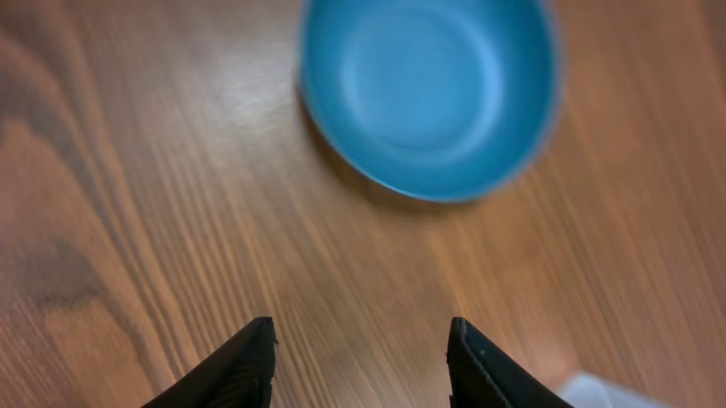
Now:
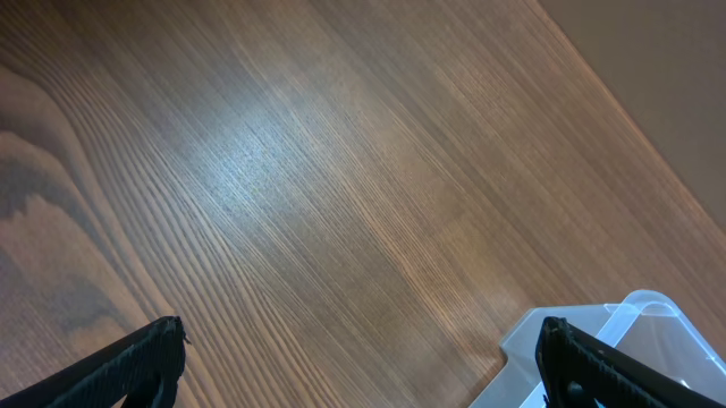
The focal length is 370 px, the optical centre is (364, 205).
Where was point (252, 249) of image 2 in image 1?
[287, 249]
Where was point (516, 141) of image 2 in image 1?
[619, 179]
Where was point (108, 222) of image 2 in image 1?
[111, 178]
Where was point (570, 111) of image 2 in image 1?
[687, 156]
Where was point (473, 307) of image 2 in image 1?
[520, 363]
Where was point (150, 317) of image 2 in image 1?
[148, 308]
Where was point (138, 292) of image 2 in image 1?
[139, 276]
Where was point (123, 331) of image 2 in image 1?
[112, 319]
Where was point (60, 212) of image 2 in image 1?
[49, 151]
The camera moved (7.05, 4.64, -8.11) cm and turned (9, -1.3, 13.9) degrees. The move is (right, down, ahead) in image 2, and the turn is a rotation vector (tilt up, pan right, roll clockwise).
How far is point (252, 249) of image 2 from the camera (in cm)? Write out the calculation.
Match in image 1: (287, 249)
Lens distortion: small
Without the rotation = (287, 249) rotated by (-9, 1.3, -13.9) degrees = (313, 326)
Parallax in y = 326 - 249 = 77 px
Pixels from centre = 326 - 205 = 121 px
Depth = (focal length · move down - pixels from centre · move ahead) / parallax = (370 · 4.64 - 121 · (-8.11)) / 77 = (1716.8 - (-981.31)) / 77 = 2698.11 / 77 = 35.0 cm
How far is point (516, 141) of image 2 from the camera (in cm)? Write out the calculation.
Match in image 1: (619, 179)
Lens distortion: small
Without the rotation = (619, 179) rotated by (-9, 1.3, -13.9) degrees = (622, 175)
Parallax in x = 622 - 516 = 106 px
Pixels from centre = 622 - 364 = 258 px
Depth = (focal length · move right - pixels from centre · move ahead) / parallax = (370 · 7.05 - 258 · (-8.11)) / 106 = (2608.5 - (-2092.38)) / 106 = 4700.88 / 106 = 44.3 cm
